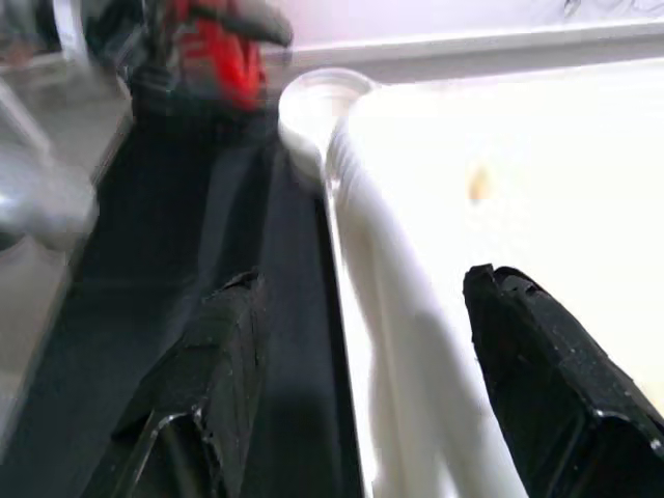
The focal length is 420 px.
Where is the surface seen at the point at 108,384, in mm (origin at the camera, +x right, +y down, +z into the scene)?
(-105, 64, 196)

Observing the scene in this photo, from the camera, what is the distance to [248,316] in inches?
3.24

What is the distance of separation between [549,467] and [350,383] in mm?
116

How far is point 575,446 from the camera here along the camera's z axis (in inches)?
2.46

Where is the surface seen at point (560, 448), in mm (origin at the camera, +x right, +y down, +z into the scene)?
(35, 31, 66)

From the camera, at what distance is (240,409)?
0.075 metres

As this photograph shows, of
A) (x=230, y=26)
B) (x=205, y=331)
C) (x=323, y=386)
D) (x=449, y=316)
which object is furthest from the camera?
(x=230, y=26)

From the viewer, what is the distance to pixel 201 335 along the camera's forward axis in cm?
7.4

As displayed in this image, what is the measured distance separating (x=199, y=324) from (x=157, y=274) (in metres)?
0.163

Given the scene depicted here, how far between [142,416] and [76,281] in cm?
19.9

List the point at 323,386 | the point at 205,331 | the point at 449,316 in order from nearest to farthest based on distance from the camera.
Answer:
the point at 205,331 → the point at 449,316 → the point at 323,386

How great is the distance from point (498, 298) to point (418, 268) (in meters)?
0.035

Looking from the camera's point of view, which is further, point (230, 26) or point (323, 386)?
point (230, 26)

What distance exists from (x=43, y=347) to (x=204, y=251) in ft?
0.296

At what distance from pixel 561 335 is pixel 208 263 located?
189mm

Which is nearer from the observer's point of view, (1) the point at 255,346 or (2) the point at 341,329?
(1) the point at 255,346

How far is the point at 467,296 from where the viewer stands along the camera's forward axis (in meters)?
0.104

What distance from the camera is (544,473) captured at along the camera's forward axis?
0.232 ft

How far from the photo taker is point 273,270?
222 mm

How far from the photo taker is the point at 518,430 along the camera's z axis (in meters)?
0.079

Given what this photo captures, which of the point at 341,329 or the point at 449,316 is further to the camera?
the point at 341,329

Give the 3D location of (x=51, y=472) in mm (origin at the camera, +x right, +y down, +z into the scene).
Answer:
(-119, 95, 178)

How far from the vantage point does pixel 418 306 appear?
109 mm
